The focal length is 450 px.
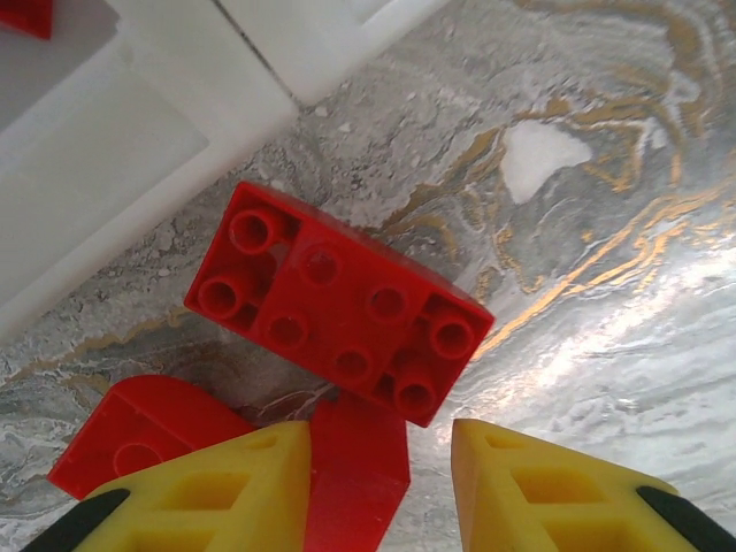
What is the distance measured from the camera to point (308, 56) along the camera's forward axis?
0.250 feet

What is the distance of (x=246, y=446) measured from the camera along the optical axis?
3.04 inches

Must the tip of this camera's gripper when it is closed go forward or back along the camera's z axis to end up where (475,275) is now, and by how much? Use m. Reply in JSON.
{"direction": "forward", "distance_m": 0.024}

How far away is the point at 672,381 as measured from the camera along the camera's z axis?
0.122 metres

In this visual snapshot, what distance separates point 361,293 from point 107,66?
6.1cm

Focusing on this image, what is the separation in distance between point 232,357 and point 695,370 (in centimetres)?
12.6

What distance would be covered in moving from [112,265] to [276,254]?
0.169ft

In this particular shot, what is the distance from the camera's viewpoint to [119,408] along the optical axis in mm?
103

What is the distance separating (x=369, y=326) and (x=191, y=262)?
5.3 centimetres

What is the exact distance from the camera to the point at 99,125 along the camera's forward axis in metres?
0.076

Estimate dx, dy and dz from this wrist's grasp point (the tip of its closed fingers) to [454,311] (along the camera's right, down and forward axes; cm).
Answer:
(1.7, -2.7, 0.7)

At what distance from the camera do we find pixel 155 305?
0.399 feet

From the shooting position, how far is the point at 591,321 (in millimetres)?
119

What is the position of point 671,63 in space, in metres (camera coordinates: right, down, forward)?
(0.070, -0.050, 0.105)

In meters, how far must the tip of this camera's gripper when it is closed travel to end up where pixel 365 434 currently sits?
0.015

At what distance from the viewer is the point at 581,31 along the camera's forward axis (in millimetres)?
104

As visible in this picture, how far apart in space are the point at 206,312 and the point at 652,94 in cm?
11.5

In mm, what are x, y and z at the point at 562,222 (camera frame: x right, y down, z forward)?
(48, -14, 114)

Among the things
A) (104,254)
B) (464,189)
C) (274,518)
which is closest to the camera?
(274,518)

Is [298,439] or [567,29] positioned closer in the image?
[298,439]

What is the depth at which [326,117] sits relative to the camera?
110 mm

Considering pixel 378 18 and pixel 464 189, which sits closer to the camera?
pixel 378 18

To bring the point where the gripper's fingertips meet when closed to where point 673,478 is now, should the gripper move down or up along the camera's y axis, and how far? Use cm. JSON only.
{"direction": "down", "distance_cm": 2.3}

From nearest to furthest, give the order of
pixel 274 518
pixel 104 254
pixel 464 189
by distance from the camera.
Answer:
1. pixel 274 518
2. pixel 104 254
3. pixel 464 189

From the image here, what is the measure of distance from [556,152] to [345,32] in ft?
0.202

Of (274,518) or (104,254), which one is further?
(104,254)

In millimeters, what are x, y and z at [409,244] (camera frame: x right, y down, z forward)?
(9, -8, 116)
